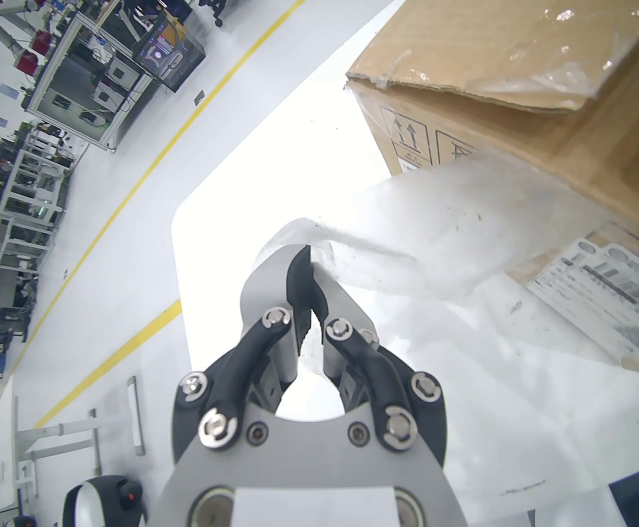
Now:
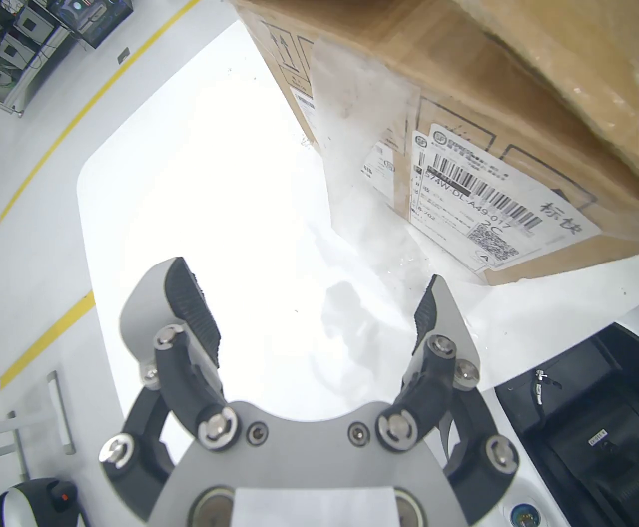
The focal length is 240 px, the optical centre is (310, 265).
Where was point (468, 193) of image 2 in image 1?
[634, 302]
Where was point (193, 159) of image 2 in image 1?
[278, 208]
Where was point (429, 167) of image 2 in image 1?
[587, 267]
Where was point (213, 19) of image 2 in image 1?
[277, 58]
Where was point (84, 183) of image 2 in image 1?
[177, 225]
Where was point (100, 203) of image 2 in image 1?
[192, 244]
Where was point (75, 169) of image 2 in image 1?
[160, 199]
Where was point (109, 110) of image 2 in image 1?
[188, 147]
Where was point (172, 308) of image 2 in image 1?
moved
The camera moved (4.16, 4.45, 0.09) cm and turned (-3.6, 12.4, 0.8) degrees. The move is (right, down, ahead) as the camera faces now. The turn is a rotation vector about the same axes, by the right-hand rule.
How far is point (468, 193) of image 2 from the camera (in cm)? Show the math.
Match in image 1: (634, 302)
Lens distortion: too large to triangulate
Depth ≈ 12.2 cm
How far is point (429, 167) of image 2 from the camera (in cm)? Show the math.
Match in image 1: (587, 267)
Lens distortion: too large to triangulate
Depth ≈ 13.0 cm
